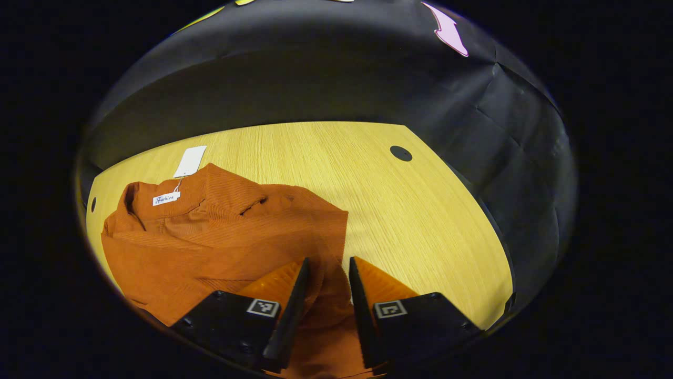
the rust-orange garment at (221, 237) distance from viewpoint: 0.156 metres.
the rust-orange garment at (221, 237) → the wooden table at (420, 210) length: 0.300 metres.
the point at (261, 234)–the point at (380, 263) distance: 0.150 metres.
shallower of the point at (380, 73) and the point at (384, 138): The point at (380, 73).
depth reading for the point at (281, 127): 0.338 metres.
